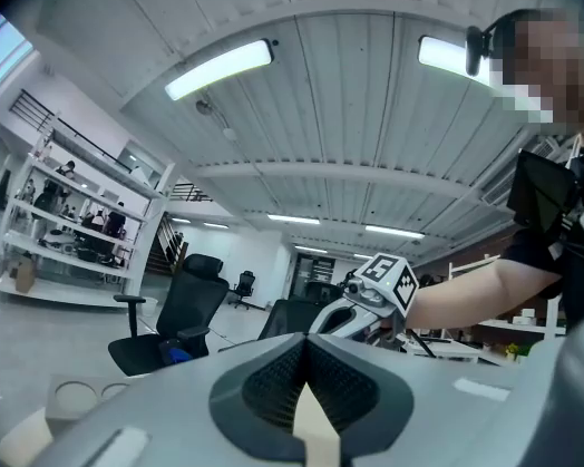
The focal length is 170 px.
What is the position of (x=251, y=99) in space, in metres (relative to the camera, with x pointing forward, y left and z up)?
(1.689, 0.484, 1.552)

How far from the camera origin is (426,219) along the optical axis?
2.863 m

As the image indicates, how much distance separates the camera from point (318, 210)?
3.953m

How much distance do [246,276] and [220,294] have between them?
383.2 centimetres

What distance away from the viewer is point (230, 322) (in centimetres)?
351.1

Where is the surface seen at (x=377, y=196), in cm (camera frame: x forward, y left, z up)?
(281.1, -152.3, 68.9)

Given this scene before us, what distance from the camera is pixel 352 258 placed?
15.721ft

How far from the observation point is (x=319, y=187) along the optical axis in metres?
3.103

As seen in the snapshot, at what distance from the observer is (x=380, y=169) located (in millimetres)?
2140

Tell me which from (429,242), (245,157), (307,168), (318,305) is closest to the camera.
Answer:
(318,305)

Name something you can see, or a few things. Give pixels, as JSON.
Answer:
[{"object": "box", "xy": [81, 393]}]

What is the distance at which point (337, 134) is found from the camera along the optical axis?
1887mm

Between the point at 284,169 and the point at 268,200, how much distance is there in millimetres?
1600

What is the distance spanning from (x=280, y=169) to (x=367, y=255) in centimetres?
355.0

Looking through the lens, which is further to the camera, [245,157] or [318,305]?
[245,157]

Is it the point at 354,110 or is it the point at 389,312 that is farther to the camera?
the point at 354,110

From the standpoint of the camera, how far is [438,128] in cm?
128.0

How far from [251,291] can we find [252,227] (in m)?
1.887
